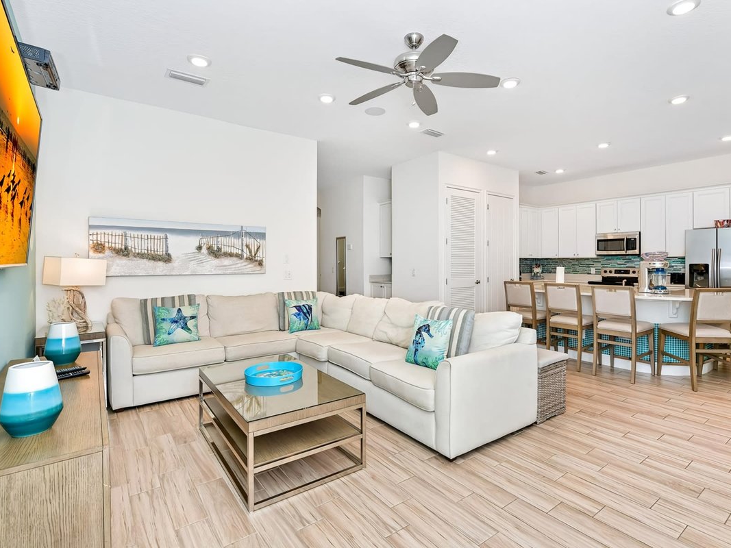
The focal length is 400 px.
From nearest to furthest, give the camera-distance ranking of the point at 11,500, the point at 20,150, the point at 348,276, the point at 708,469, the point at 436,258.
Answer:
the point at 11,500 < the point at 20,150 < the point at 708,469 < the point at 436,258 < the point at 348,276

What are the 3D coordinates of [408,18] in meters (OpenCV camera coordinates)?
(0.28, -1.63, 2.57)

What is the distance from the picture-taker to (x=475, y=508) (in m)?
2.02

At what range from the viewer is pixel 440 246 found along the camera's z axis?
5.57 m

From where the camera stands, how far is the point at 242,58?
315 cm

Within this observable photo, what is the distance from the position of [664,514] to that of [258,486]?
2.10 m

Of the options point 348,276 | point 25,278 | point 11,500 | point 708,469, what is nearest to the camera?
point 11,500

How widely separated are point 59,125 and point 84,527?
3.82 m

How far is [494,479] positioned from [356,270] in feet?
17.3

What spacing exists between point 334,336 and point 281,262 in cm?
138

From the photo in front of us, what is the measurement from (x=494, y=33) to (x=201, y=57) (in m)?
2.18

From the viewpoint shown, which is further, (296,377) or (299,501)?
(296,377)

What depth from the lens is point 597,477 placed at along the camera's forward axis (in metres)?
2.26

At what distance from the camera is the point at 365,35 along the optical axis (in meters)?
2.77

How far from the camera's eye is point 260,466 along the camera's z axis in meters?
2.07

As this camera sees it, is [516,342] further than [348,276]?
No

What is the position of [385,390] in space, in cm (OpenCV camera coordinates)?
(15, 86, 297)

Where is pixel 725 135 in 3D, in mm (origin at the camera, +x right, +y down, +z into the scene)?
(4432, -1700, 4733)

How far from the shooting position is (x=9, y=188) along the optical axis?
1791 mm

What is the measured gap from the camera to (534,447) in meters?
2.65

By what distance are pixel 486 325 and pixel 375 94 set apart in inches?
74.6

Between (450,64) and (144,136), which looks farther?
(144,136)

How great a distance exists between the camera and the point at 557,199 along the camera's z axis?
769 cm
